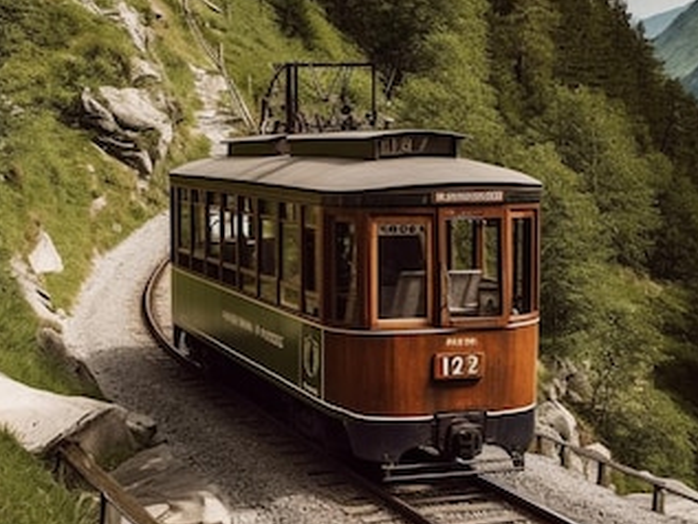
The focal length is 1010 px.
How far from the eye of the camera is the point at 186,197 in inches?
662

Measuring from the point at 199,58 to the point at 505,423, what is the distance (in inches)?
1486

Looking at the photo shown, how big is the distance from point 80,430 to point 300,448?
3.18 meters

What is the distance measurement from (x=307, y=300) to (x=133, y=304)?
11646 millimetres

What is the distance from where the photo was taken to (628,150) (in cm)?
4838

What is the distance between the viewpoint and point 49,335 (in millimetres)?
16142

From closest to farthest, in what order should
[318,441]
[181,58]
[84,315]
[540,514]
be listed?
[540,514], [318,441], [84,315], [181,58]

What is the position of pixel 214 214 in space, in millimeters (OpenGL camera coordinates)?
(-2055, 722, -15331)

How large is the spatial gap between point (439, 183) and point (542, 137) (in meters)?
33.7

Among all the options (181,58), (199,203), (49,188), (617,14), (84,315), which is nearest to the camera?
(199,203)

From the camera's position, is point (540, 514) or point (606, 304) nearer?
point (540, 514)

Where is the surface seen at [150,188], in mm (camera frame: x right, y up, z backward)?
(-6668, 2481, -33640)

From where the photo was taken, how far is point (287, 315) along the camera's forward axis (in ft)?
41.7

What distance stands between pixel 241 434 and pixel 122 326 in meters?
7.82

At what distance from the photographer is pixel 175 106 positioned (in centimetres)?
3836

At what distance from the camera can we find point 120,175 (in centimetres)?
3157

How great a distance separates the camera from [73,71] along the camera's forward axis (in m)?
33.6

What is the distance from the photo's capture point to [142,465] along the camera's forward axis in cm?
1152

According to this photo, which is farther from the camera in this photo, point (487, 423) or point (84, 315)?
point (84, 315)

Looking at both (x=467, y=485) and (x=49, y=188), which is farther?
(x=49, y=188)

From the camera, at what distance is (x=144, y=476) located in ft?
36.9

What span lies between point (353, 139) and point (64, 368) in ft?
20.0

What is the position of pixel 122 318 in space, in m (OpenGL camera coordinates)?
(-4.93, -1.22, -21.61)
